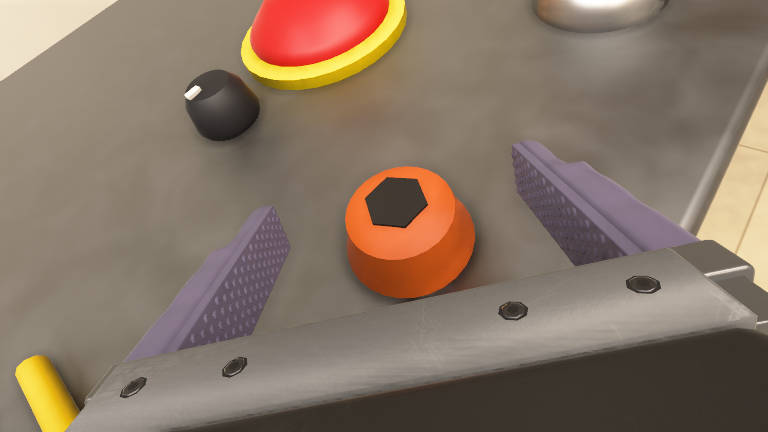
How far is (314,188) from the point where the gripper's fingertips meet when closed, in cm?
9.5

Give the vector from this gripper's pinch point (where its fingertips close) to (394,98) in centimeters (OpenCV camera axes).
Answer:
(0.3, -7.9, 11.1)

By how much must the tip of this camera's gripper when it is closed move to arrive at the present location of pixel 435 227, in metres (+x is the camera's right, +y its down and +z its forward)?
(0.019, 0.013, 0.000)

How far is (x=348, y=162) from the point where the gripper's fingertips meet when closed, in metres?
0.095

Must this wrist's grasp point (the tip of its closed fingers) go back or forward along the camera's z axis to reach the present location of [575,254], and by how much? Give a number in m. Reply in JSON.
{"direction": "back", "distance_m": 0.062}

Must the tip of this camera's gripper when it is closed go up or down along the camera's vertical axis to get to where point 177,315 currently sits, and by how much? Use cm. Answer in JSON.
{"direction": "down", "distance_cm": 3.7}

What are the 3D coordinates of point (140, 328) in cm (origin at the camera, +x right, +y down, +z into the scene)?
(-14.4, 6.7, 23.7)

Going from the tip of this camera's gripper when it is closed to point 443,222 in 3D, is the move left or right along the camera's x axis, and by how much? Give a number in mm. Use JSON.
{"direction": "right", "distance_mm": 23}

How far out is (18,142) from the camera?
0.393 metres

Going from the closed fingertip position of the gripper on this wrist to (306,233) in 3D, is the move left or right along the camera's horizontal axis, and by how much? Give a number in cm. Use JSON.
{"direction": "left", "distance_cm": 5.3}

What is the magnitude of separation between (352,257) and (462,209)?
63mm

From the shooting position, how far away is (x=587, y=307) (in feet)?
0.206

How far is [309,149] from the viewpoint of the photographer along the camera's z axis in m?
0.288

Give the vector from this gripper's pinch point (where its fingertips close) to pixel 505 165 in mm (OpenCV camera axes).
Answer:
(68, -22, 54)

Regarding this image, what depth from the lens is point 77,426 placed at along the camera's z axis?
0.070 m

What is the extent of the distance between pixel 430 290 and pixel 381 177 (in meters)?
0.063

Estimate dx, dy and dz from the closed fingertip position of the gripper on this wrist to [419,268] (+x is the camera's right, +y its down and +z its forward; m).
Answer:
(0.012, 0.033, 0.004)

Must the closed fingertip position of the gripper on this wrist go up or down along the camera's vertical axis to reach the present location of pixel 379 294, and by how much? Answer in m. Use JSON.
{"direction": "down", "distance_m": 0.050}

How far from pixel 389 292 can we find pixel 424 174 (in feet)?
0.206

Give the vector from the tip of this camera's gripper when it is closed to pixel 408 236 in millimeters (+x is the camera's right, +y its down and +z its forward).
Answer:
(7, 17, -1)
